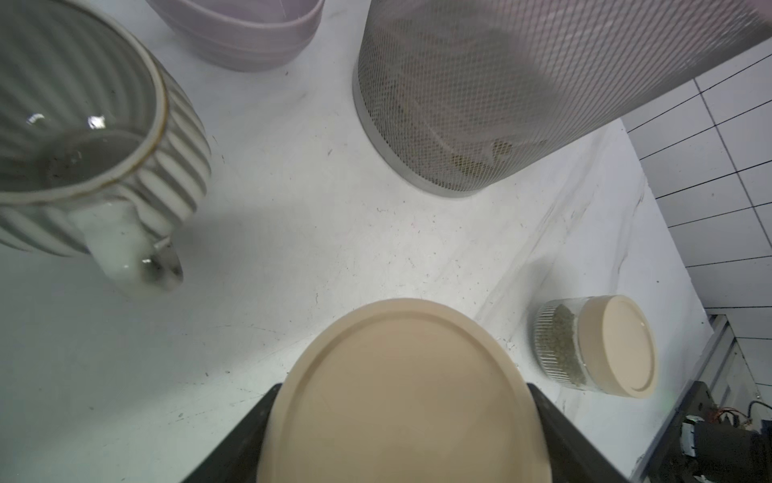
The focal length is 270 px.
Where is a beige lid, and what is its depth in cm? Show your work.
Location: (405, 403)
Endpoints: (280, 391), (528, 391)
Span in the image = 528 - 280 = 248 px
Physical span ≈ 7.4 cm
Distance from the camera = focal length × physical span / span in the image = 270 × 7.4 / 248 = 8.1 cm
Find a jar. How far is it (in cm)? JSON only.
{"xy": [593, 339], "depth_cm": 22.6}
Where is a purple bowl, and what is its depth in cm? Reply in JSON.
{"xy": [242, 34], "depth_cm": 16.5}
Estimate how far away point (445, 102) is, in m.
0.176
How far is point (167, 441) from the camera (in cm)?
14.6
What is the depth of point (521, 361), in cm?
27.0
